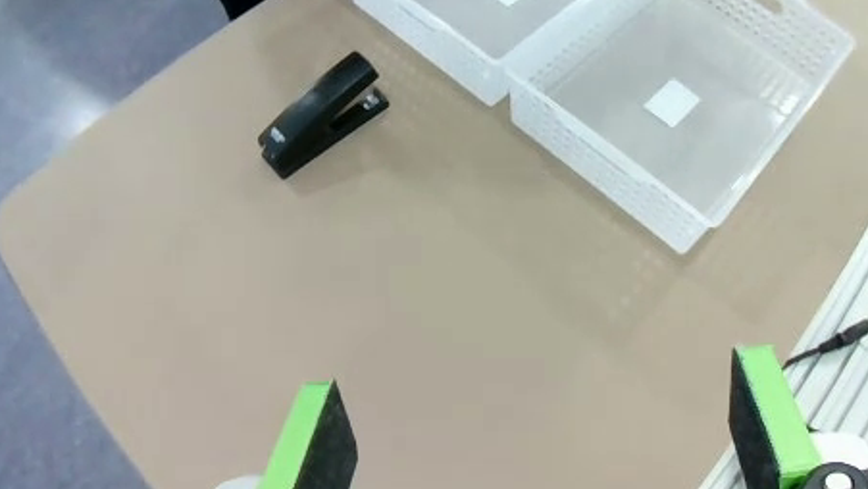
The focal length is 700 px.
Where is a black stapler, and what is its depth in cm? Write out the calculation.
Position in the image: (339, 101)
Edge pixels: (268, 161), (377, 74)
Apparent size = √((377 − 268)² + (161 − 74)²) = 139 px
Actual size ≈ 11.5 cm
Distance = focal length × actual size ÷ apparent size = 700 × 11.5 ÷ 139 = 57.9 cm
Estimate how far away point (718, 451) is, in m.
0.481
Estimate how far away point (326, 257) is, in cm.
54.5
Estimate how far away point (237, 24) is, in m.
0.666
